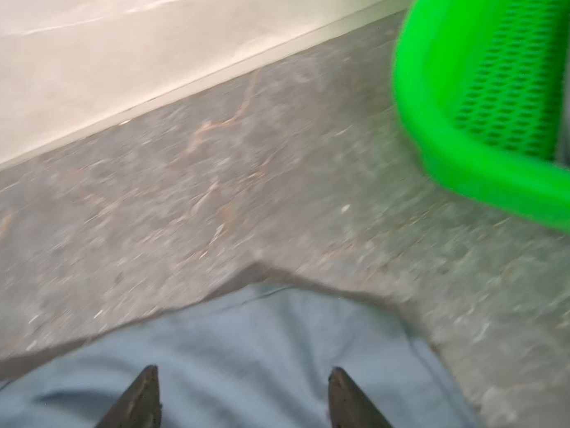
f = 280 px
Toward the green plastic basket at [485, 35]: must the cloth at [246, 351] shift left or right in the frame?
Answer: right
Assuming the green plastic basket at [485, 35] stays put, should the cloth at [246, 351] be carried down or up in the picture to reach it?
Answer: up
Does a 0.1 metres forward stroke of the gripper carry the fingertips past the green plastic basket at [485, 35]?
Answer: nope
